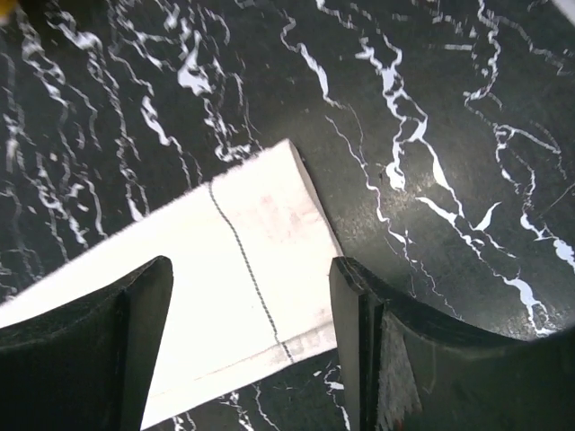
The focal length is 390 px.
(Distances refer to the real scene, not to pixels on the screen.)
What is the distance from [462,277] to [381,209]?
0.227 ft

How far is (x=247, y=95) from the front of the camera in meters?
0.32

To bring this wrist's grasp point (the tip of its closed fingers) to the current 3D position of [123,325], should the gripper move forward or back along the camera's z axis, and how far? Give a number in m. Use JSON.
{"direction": "back", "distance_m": 0.054}

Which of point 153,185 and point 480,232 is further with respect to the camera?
point 153,185

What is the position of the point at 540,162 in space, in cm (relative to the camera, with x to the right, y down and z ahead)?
(16.0, -3.4, 25.1)

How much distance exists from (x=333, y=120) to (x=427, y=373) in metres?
0.25

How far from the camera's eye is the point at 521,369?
0.05 m

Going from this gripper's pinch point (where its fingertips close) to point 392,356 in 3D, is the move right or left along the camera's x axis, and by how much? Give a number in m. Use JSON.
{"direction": "right", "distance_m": 0.036}

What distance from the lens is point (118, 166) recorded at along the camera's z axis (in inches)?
14.07

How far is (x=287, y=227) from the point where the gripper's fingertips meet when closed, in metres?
0.15

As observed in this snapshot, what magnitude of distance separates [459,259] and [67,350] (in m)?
0.25

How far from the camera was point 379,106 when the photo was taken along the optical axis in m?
0.29

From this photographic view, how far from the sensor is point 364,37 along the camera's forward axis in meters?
0.29

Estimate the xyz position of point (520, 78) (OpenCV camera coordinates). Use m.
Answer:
(0.151, -0.089, 0.259)

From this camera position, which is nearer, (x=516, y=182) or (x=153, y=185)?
(x=516, y=182)

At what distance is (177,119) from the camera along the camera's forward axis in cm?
34.0

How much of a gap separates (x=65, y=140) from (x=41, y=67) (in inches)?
3.58

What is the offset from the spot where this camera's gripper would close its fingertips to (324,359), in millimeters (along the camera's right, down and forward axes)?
(41, 87, 135)

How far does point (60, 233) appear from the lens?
37.4 cm

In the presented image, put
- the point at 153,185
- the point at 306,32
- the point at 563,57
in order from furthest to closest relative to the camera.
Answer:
the point at 153,185 > the point at 306,32 > the point at 563,57

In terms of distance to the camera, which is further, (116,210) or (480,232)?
(116,210)

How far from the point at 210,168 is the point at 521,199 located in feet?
0.75

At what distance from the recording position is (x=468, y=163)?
0.868 feet

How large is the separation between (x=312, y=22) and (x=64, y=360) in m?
0.30

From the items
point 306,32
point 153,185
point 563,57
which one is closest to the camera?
point 563,57

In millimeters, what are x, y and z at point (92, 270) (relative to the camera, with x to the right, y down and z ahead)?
(-183, 52, 356)

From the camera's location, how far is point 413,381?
7.0cm
